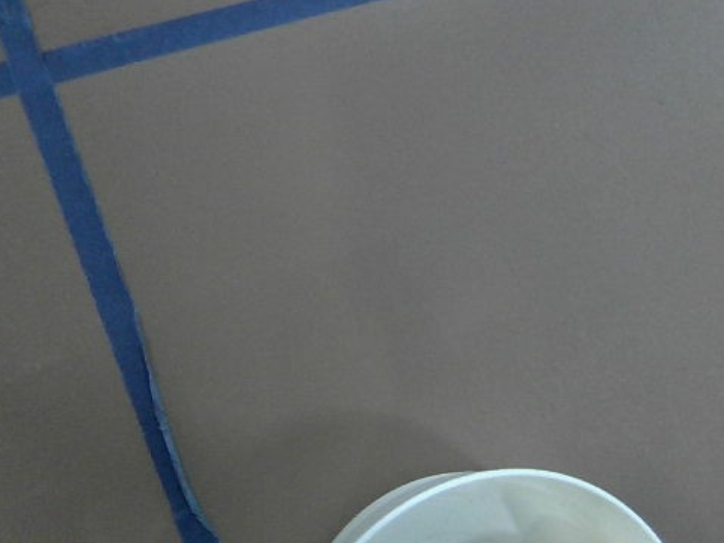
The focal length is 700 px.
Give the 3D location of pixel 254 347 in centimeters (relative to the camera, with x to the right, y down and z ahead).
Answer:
(-3.3, 2.4, 22.1)

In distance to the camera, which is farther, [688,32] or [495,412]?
[688,32]

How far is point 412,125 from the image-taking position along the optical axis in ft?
0.769

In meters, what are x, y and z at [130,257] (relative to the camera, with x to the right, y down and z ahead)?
(-0.069, -0.004, 0.214)

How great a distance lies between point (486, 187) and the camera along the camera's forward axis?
240mm

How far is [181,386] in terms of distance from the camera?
0.707ft

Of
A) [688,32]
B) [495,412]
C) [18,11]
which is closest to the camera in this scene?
[18,11]

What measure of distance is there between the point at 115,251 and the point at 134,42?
0.208ft

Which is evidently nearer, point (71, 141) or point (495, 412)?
point (71, 141)

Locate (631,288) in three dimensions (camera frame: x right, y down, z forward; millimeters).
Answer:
(98, 6, 251)

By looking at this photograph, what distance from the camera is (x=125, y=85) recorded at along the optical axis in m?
0.215

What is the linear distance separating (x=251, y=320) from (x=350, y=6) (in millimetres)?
108

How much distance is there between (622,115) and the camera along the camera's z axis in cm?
25.3

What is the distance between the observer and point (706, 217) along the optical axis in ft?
0.849

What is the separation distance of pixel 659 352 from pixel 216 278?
160 millimetres

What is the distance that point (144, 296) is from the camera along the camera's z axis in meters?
0.214

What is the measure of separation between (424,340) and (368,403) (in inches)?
1.09

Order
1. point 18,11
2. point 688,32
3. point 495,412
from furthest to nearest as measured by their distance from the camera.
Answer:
1. point 688,32
2. point 495,412
3. point 18,11

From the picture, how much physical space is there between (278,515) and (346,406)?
0.039 meters

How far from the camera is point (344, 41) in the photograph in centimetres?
23.0

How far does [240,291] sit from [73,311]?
0.048 meters

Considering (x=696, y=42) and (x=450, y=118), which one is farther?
(x=696, y=42)

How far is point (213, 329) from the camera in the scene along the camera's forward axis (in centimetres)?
21.8
